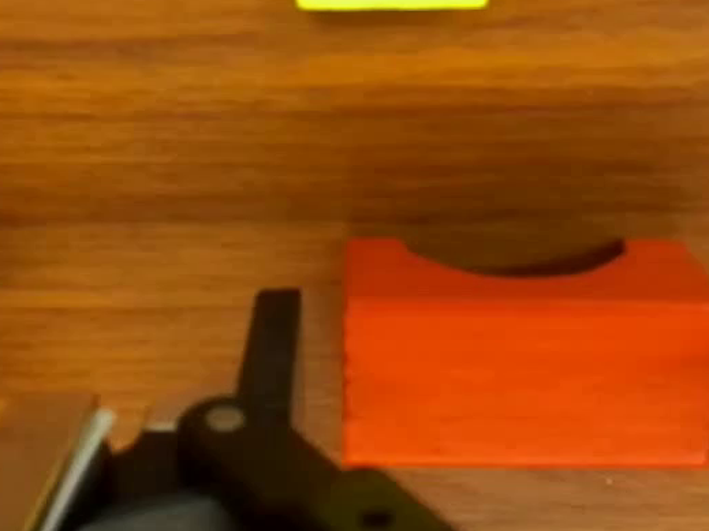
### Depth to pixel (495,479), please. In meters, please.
It's roughly 0.211 meters from the lens.

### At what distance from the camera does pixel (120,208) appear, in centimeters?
19.0 centimeters from the camera.

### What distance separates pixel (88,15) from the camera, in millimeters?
Approximately 176 millimeters.

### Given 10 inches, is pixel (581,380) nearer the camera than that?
Yes

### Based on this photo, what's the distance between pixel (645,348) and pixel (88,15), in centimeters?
Somewhere around 11.1 centimeters.

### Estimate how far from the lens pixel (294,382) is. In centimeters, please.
It's about 13.7 centimeters away.

